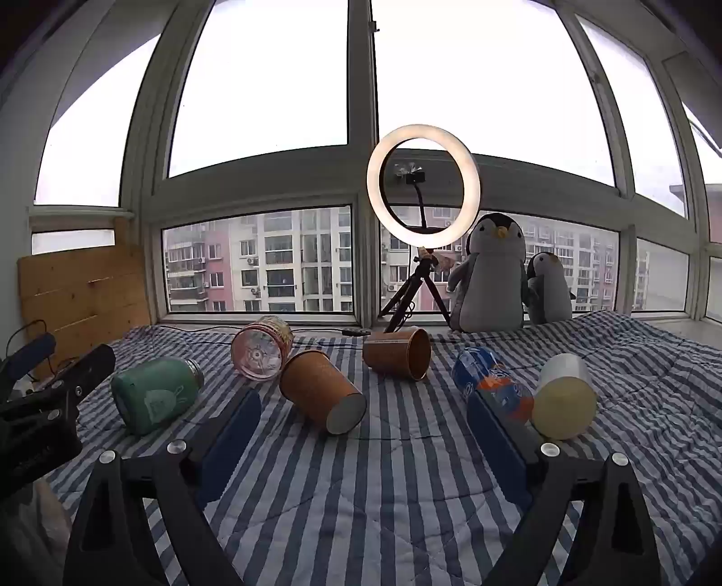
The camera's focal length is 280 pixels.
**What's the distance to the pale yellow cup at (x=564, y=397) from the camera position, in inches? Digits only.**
8.4

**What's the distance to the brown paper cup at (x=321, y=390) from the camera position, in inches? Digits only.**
10.5

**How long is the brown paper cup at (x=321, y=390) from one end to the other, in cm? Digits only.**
10.4

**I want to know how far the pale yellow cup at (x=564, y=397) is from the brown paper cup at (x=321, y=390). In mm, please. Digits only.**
247

